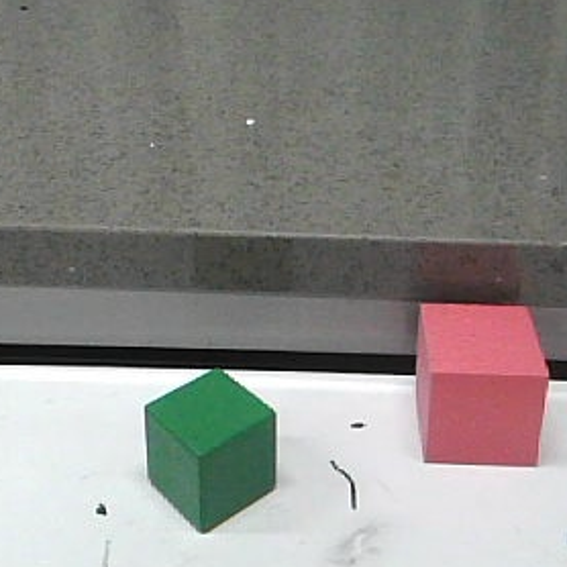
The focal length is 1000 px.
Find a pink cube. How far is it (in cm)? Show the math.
Location: (480, 364)
Opposite edges: (482, 306), (482, 464)
Size in the image = 464 - 306 = 158 px
True size ≈ 8.2 cm
Depth = focal length * true size / size in the image = 1000 * 8.2 / 158 = 51.9 cm
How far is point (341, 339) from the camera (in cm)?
59.3
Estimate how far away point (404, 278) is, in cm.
56.9
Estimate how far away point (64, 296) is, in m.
0.59
